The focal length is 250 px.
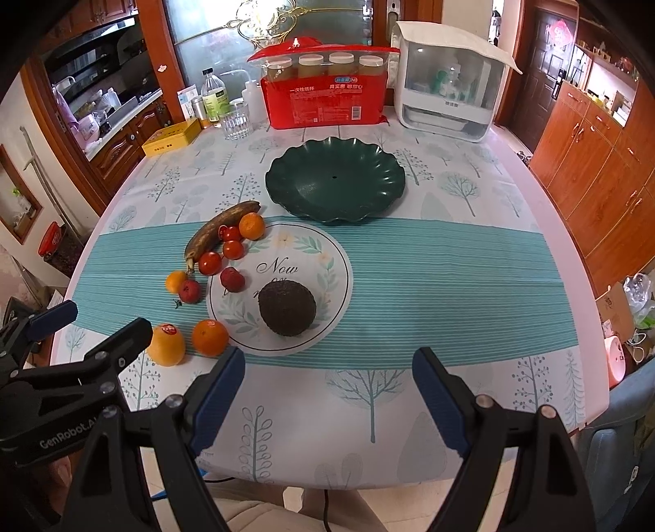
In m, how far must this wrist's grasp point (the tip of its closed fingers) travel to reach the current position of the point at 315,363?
0.16

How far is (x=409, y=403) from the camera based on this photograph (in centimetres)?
24.7

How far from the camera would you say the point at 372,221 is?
37.3 centimetres

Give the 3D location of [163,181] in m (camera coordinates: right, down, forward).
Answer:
(-0.399, -0.241, 0.476)

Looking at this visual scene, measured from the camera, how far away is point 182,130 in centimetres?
52.8

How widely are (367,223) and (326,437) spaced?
29.9 centimetres

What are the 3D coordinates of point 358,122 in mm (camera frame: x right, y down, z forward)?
(75, -397, 533)

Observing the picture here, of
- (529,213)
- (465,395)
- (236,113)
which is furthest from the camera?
(236,113)

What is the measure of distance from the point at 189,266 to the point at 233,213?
108mm

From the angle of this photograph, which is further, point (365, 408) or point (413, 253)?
point (413, 253)

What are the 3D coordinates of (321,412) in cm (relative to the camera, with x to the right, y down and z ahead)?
(-0.7, 14.4, 24.7)

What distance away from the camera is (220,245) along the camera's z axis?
363mm

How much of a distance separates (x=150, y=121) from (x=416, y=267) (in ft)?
6.65

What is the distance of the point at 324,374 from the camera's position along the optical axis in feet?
0.88

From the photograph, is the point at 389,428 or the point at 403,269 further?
the point at 403,269

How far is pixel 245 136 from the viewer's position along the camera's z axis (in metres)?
0.54

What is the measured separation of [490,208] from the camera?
15.24 inches

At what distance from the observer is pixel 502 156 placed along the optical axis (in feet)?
1.59

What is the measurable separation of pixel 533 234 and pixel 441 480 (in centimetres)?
44.4

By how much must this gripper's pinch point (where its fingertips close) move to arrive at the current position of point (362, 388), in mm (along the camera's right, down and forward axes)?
(36, 83, 130)

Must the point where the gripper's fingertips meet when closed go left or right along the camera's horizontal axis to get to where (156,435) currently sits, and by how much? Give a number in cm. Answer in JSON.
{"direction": "left", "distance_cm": 5.6}

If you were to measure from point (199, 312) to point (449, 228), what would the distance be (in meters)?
0.40

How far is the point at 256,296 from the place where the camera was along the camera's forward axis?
0.32 metres

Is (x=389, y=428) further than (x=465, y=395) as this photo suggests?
Yes

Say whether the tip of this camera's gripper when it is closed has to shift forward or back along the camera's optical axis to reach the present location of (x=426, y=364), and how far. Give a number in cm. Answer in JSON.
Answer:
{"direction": "back", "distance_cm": 2.8}

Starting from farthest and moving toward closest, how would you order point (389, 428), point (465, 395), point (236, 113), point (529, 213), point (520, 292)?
1. point (236, 113)
2. point (529, 213)
3. point (520, 292)
4. point (389, 428)
5. point (465, 395)

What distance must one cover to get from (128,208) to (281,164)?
0.40 m
